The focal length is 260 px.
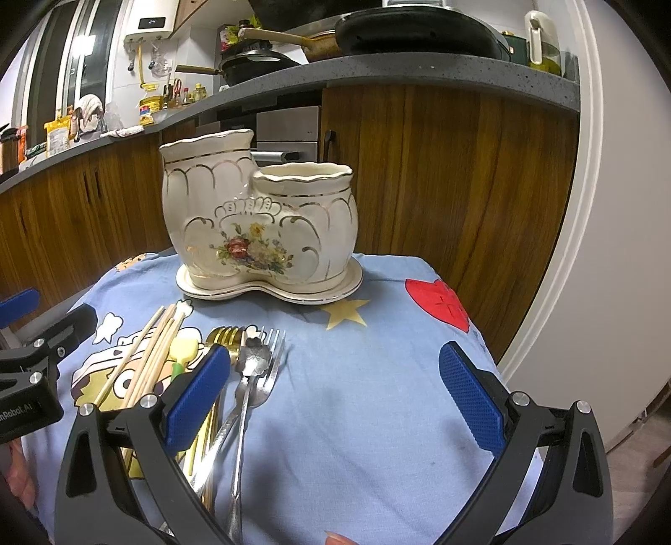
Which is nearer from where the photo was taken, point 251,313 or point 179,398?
point 179,398

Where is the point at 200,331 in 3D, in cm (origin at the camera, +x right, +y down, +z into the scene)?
(-11.3, 4.8, 19.7)

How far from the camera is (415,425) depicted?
13.3 centimetres

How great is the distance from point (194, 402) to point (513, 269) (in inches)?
15.99

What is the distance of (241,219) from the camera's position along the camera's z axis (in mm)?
182

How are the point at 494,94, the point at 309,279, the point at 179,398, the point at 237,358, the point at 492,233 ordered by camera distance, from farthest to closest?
the point at 492,233, the point at 494,94, the point at 309,279, the point at 237,358, the point at 179,398

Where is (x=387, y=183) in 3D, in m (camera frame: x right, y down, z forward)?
(0.090, -0.152, 0.403)

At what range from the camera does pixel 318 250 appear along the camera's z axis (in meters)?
0.187

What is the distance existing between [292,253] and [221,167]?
8.5 cm

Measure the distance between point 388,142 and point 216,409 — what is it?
41.1 centimetres

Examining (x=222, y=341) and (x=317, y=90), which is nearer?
(x=222, y=341)

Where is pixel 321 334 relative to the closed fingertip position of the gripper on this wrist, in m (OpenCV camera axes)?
(-0.010, 0.011, 0.072)

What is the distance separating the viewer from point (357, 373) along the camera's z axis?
170 mm

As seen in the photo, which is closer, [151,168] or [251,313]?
[251,313]

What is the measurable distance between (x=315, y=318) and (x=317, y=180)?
0.375 feet

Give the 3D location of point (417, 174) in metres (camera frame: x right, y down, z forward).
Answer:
(0.130, -0.156, 0.364)

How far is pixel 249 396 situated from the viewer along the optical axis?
14.7 cm

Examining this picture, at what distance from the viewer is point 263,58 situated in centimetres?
68.9

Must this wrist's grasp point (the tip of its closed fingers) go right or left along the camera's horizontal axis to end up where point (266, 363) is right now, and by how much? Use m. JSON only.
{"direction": "left", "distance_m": 0.046}

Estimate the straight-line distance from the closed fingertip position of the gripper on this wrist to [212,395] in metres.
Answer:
0.066

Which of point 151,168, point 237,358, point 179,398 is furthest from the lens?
point 151,168

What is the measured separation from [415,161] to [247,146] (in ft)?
0.889

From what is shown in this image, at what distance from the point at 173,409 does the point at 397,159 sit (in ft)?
1.355

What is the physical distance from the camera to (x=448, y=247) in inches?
14.94

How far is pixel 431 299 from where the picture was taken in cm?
24.4

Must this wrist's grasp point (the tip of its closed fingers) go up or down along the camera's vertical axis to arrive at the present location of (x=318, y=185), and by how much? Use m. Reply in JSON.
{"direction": "up", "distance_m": 0.097}

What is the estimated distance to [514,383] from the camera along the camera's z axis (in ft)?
0.868
